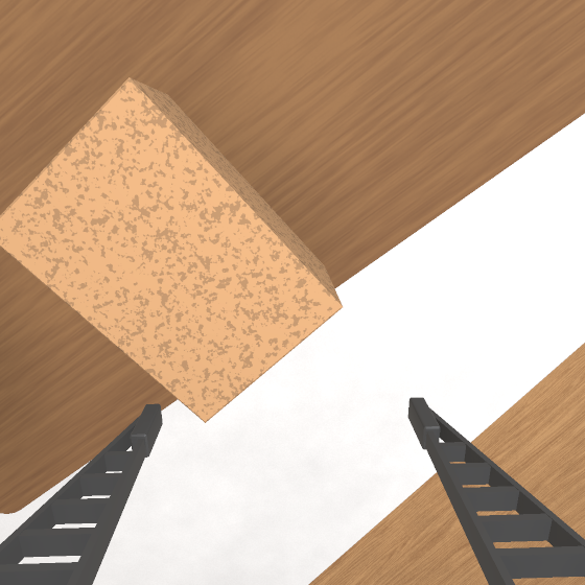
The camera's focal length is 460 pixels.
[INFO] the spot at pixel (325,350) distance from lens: 23.1 cm.
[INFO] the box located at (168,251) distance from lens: 15.1 cm.
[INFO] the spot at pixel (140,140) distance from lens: 14.0 cm.
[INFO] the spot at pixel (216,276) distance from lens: 15.5 cm.
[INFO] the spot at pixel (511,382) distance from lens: 24.3 cm.
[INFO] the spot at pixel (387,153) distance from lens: 20.0 cm.
